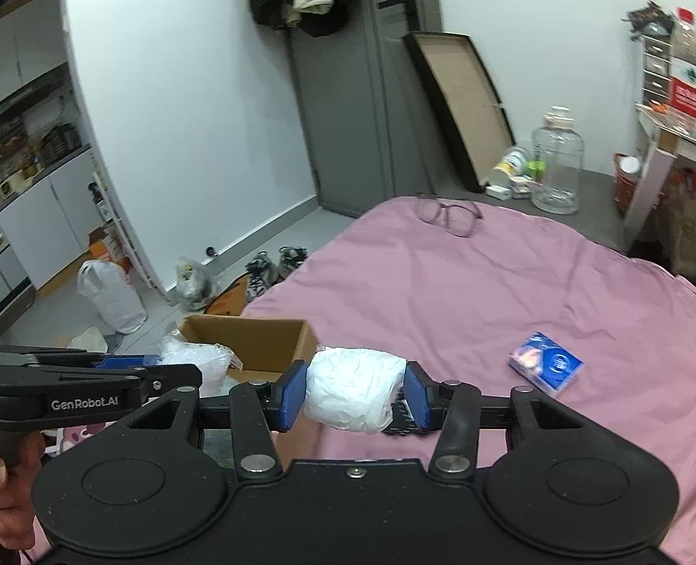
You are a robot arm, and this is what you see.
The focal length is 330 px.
> Say the depth of the spot at pixel <355, 286>. Give it in inches.
18.8 in or so.
> Compute the depth difference, the spot at pixel <122, 135> minus the spot at pixel <527, 287>. Give it in inches.
That's about 20.0 in.
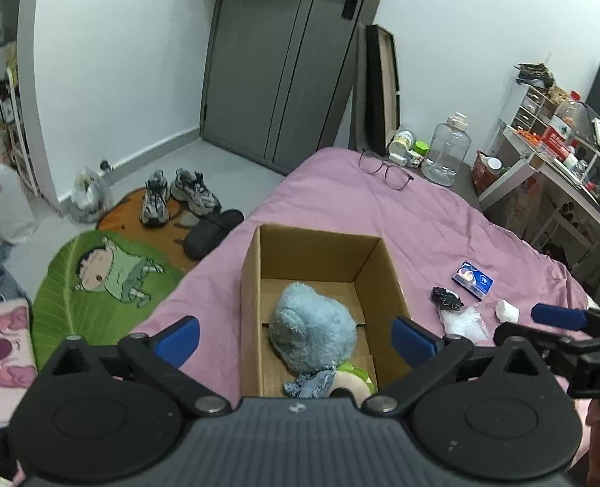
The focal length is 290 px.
> Say the depth of the spot at pixel <325, 79>. Give it in inches.
44.3 in or so.
> Compute the depth difference, the spot at pixel <322, 155> minus the spot at pixel <493, 309>. Give it in inches.
That's about 9.6 in.
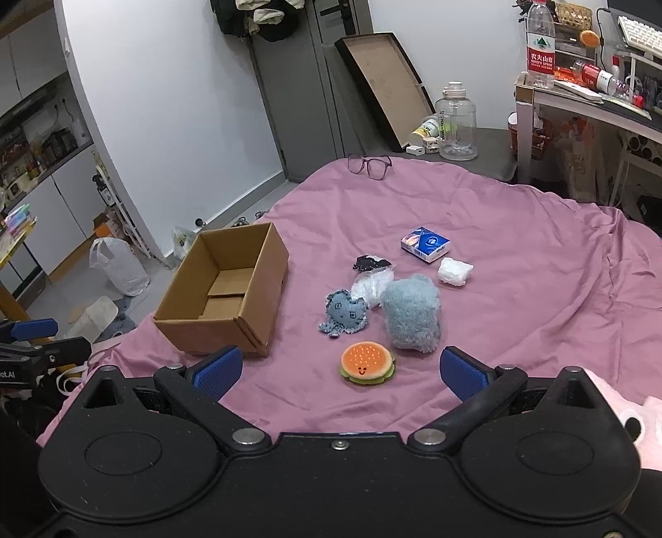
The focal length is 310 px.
> Say the depth of the spot at pixel <274, 171>. Give it in inches.
72.3 in or so.
> Compute the depth difference, the spot at pixel <407, 39> minus the spot at pixel <211, 310>. Give it in inches.
That's about 16.1 in.
